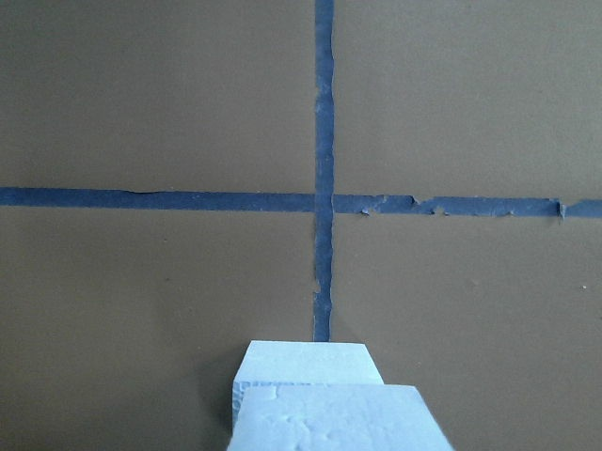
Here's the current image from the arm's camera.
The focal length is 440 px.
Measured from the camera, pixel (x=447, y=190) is 9.0 inches away.
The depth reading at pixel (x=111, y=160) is 8.9 inches.
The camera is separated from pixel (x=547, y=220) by 9.1 inches.
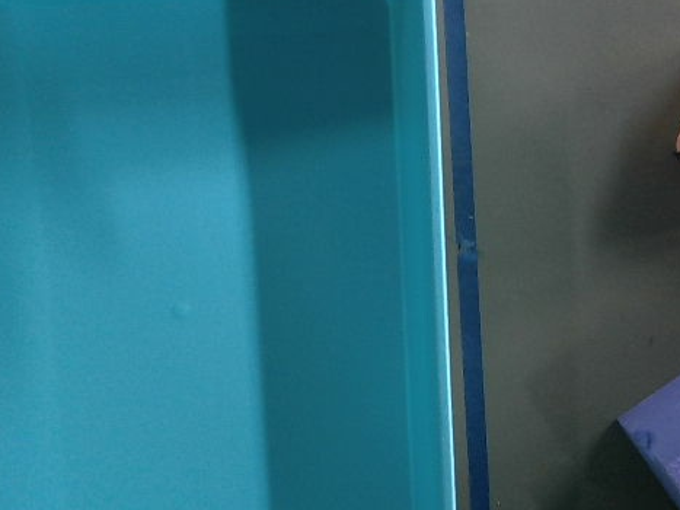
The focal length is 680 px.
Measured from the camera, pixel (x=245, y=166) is 12.9 inches away.
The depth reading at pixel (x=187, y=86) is 12.8 inches.
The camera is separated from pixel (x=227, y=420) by 13.4 inches.
